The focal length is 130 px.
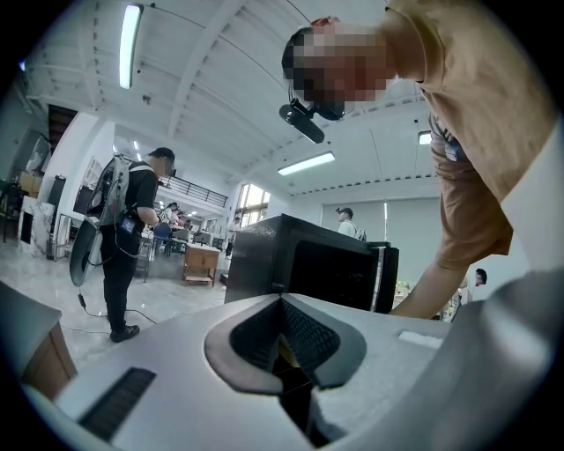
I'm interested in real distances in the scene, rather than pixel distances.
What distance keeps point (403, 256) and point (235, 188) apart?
18.881 feet

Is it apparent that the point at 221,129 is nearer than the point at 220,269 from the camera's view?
Yes

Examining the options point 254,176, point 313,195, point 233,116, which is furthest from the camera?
point 313,195

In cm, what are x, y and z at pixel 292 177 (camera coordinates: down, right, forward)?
(-131.0, 26.3, 339.0)

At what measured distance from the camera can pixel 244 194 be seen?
5061 millimetres

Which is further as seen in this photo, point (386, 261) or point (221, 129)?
point (221, 129)

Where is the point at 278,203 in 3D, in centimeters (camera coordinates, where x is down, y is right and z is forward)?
(-84.6, -15.0, 481.8)

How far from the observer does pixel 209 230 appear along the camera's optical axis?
4.92m

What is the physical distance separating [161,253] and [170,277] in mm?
1554

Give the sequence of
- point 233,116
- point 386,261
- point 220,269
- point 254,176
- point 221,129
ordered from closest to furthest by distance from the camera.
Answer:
point 386,261, point 233,116, point 221,129, point 220,269, point 254,176

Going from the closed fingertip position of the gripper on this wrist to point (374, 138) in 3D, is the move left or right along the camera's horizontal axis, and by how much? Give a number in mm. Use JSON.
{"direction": "right", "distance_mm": 1477}

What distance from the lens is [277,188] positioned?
400.5 cm

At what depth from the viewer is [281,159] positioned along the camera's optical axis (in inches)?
102.00

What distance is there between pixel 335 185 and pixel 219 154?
2976mm

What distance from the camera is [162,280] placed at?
1826mm

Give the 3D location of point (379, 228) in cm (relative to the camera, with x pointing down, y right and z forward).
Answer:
(3.7, 241.8, 290.1)

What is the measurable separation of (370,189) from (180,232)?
15.913 ft

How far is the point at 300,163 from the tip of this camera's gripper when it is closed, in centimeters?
242.1

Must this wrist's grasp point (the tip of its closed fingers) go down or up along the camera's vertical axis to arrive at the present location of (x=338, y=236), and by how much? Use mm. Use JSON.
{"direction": "up", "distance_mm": 34}

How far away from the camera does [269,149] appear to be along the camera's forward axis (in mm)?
2434

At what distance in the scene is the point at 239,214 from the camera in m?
5.05

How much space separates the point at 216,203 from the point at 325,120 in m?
4.46

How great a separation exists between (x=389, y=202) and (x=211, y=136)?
426.7cm

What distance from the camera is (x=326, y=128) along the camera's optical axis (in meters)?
1.70

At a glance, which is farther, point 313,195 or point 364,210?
point 313,195

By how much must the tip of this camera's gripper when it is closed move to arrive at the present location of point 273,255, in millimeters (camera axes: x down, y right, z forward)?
(-12, -20, 77)

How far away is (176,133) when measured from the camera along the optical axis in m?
1.94
